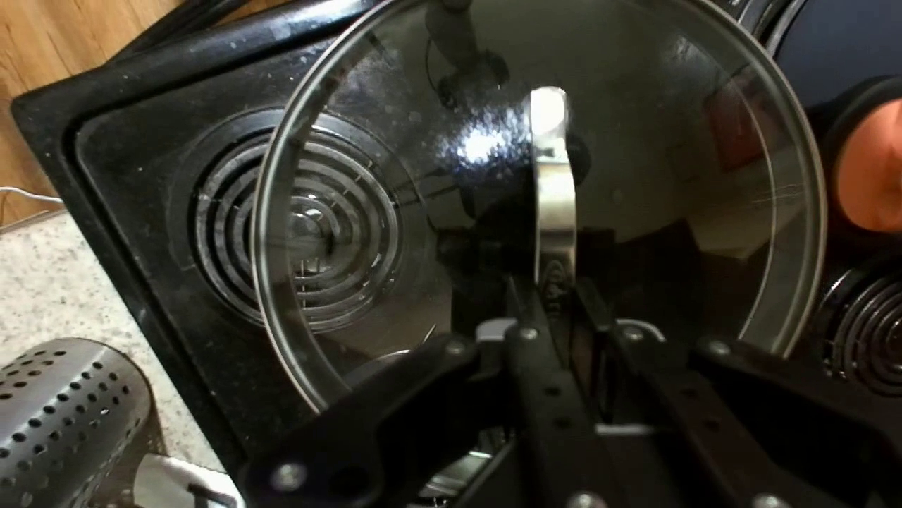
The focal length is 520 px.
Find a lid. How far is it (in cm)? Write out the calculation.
Position in the image: (659, 94)
Endpoints: (255, 217), (814, 151)
Span in the image = √((814 − 255)² + (217 − 151)²) = 563 px
Physical span ≈ 22.6 cm
Depth = focal length × physical span / span in the image = 520 × 22.6 / 563 = 20.9 cm
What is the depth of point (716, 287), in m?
0.228
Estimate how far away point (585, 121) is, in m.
0.218
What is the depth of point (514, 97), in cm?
21.5
